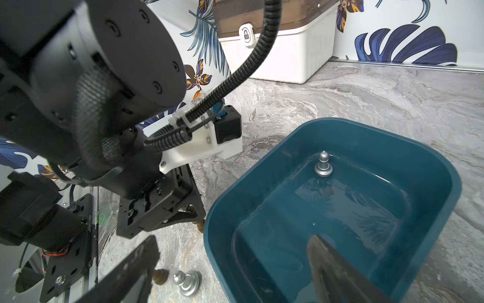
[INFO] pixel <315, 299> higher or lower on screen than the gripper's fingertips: lower
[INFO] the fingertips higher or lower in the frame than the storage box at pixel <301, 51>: lower
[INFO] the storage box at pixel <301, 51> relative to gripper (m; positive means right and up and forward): [+0.160, +0.101, +0.406]
